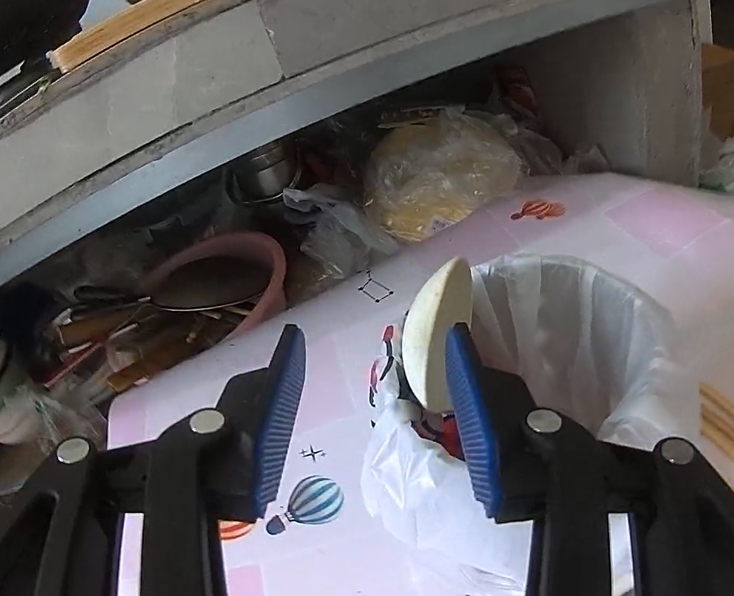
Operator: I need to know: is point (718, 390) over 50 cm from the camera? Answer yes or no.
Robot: No
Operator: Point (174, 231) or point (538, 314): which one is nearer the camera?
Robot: point (538, 314)
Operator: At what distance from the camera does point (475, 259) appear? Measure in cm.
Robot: 44.0
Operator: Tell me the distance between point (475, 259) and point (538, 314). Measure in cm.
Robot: 25.5
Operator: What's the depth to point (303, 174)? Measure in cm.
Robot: 71.9
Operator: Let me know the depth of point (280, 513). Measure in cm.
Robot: 30.9
